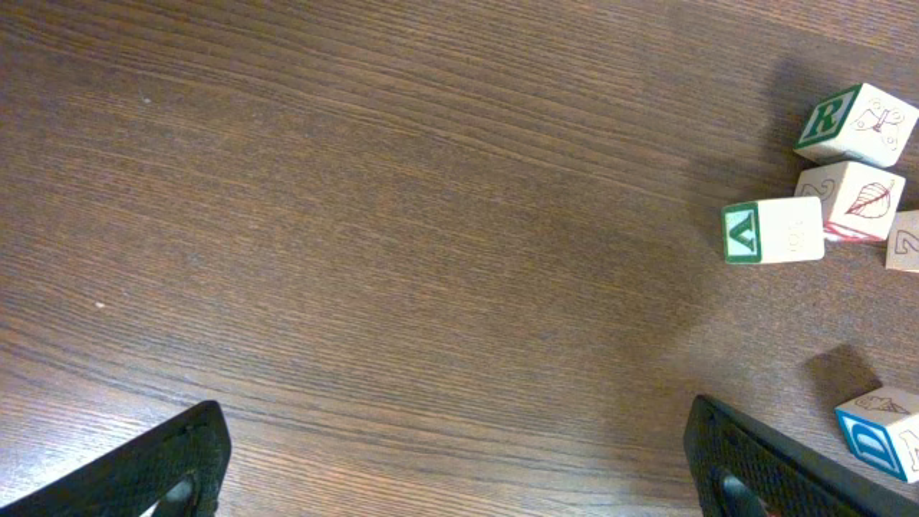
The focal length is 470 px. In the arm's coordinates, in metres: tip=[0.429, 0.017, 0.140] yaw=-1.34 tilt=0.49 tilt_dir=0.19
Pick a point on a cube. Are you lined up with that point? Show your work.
Cube: pixel (863, 121)
Where the gripper would land: (453, 334)
Offset right in the image ≈ 0.194 m
Offset up in the image ≈ 0.105 m
Image right, in the arm's axes = (cos(yaw), sin(yaw)) = (cos(-1.34), sin(-1.34)) = (0.229, -0.973)
Image up, in the arm's axes = (-sin(yaw), cos(yaw)) = (0.973, 0.229)
Move = offset right × image right + offset up × image up = 0.194 × (0.229, -0.973) + 0.105 × (0.973, 0.229) = (0.147, -0.165) m
Target = tip + move = (0.429, 0.017) + (0.147, -0.165) = (0.576, -0.148) m
Length of the move = √(0.147² + (-0.165)²) = 0.221 m
Lined up (within 0.02 m)? 0.221 ≥ 0.02, so no
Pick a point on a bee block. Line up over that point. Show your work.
Bee block: pixel (856, 188)
Where the gripper would land: (453, 334)
Offset right in the image ≈ 0.191 m
Offset up in the image ≈ 0.073 m
Image right, in the arm's axes = (cos(yaw), sin(yaw)) = (cos(-1.34), sin(-1.34)) = (0.229, -0.973)
Image up, in the arm's axes = (-sin(yaw), cos(yaw)) = (0.973, 0.229)
Move = offset right × image right + offset up × image up = 0.191 × (0.229, -0.973) + 0.073 × (0.973, 0.229) = (0.115, -0.169) m
Target = tip + move = (0.429, 0.017) + (0.115, -0.169) = (0.544, -0.152) m
Length of the move = √(0.115² + (-0.169)²) = 0.204 m
Lined up before the move (within 0.02 m)? 0.204 ≥ 0.02, so no
